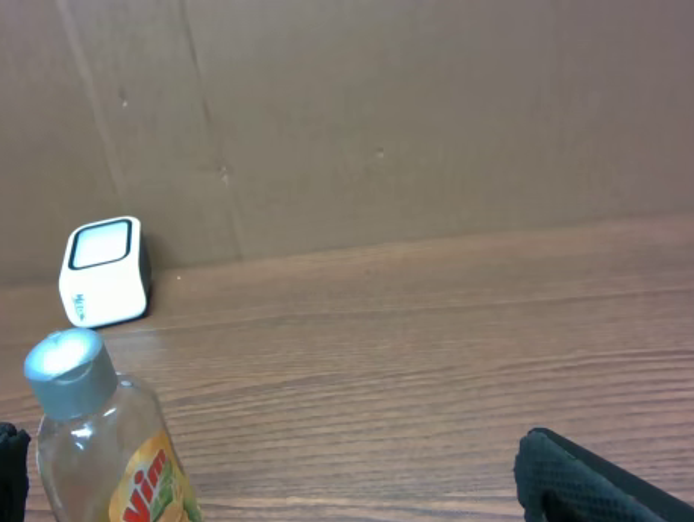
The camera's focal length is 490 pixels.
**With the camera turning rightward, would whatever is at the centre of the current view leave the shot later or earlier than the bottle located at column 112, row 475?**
Later.

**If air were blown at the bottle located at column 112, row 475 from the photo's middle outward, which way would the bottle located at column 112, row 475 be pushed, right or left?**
Left.

